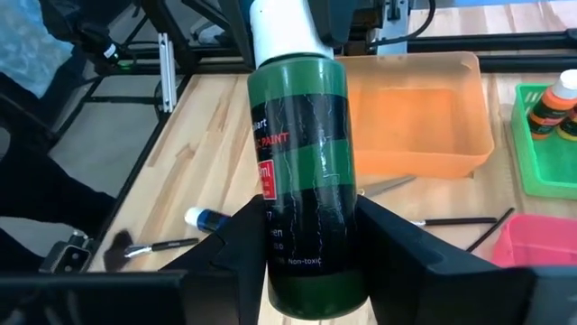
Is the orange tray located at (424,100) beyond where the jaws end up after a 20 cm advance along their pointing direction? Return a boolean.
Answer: true
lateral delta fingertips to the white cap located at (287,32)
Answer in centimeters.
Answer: left by 1.0 cm
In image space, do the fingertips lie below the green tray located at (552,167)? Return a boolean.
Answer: true
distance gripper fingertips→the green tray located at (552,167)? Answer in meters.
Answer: 0.429 m
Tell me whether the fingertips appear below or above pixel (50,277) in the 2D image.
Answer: above
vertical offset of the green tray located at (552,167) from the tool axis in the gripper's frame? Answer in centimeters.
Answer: down by 8.7 cm
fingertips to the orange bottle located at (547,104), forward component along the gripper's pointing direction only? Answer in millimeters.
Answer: 264 mm
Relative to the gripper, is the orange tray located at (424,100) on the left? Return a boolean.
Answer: false
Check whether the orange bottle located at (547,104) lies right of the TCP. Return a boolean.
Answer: true
